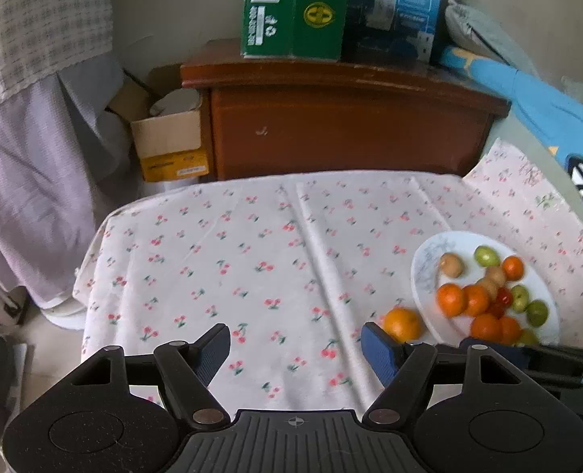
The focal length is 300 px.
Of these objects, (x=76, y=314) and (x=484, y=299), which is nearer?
(x=484, y=299)

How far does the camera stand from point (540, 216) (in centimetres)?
33.4

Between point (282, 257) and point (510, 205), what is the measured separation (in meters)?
0.375

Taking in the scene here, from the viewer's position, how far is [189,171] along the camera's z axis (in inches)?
21.29

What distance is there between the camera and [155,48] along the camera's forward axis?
58.3 cm

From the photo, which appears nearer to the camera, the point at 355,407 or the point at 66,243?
the point at 355,407

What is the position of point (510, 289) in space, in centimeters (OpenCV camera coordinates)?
(24.2, 5.5, 26.3)

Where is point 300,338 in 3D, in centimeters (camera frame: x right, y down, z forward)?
(0.8, 8.7, 24.5)

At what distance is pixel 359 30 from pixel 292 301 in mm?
547

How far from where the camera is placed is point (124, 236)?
321 millimetres

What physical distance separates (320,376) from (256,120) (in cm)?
30.4

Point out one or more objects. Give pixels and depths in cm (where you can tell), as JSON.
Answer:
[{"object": "plate", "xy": [425, 260], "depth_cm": 30.4}, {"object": "loose orange", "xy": [403, 323], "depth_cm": 23.3}, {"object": "blue cushion", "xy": [558, 111]}, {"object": "green box", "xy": [292, 18], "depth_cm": 27.1}, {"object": "blue box", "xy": [393, 15], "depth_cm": 45.0}, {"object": "cardboard box", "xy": [168, 147], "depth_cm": 48.3}]

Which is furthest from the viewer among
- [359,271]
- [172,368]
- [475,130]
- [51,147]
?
[475,130]

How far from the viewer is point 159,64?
0.613 metres

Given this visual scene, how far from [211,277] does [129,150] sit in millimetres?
350

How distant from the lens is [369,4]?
1.474 ft

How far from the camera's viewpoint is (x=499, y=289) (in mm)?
264

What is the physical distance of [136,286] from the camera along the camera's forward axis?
0.887 ft
